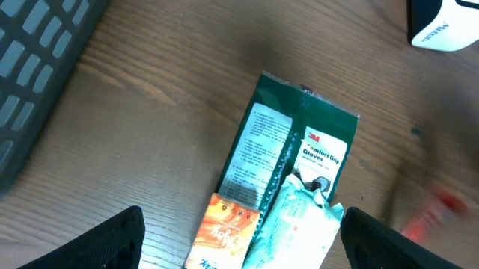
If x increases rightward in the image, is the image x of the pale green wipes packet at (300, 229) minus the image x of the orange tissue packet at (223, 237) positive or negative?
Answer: positive
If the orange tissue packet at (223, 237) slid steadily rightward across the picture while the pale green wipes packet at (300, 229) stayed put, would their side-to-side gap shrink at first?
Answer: yes
